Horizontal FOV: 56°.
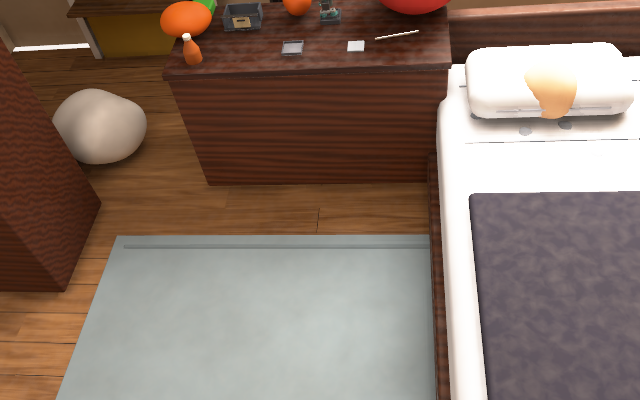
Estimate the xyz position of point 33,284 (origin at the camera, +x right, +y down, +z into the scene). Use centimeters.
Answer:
(-131.3, 38.7, 274.3)

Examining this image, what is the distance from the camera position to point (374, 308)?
2528 mm

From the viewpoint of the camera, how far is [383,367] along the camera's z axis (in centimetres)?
235.3

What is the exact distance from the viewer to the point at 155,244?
2.895m

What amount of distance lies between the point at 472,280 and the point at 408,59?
38.43 inches

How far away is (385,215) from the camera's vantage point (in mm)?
2859

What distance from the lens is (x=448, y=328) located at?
2028 mm

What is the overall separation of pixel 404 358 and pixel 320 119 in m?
1.092

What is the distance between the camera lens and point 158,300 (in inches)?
105.62

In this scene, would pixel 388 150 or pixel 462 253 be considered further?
pixel 388 150

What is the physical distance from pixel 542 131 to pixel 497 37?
0.558 metres

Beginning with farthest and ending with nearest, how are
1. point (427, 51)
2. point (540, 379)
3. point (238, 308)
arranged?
1. point (238, 308)
2. point (427, 51)
3. point (540, 379)

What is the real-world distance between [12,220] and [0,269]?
0.384 m

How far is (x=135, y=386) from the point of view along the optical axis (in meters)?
2.425

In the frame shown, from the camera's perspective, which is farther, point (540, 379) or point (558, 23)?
point (558, 23)

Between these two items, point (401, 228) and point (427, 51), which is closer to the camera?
point (427, 51)

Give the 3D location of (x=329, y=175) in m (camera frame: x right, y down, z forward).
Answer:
(0.047, -0.122, 2.972)

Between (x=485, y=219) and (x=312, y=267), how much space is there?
3.055ft

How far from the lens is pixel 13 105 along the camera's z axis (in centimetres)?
242.8

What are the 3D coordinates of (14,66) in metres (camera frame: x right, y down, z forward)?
(-1.244, -0.544, 2.437)

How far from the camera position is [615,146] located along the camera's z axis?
2228 millimetres

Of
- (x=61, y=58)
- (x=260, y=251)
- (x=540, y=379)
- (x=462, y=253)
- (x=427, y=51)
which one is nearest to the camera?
(x=540, y=379)

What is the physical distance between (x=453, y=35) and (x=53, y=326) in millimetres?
2202
